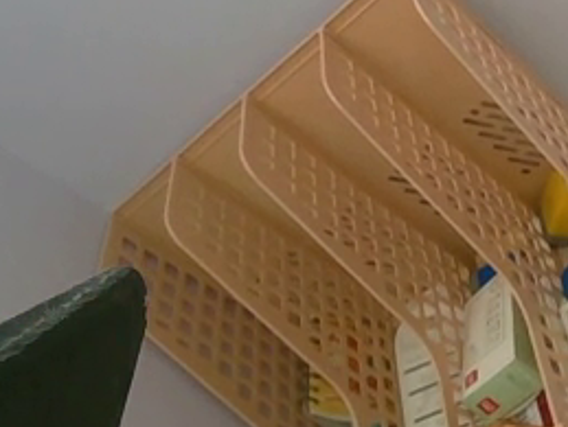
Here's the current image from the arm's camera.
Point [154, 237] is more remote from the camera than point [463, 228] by 144 millimetres.
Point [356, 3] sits 590 millimetres from the camera.
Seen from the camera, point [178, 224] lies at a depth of 635 millimetres.
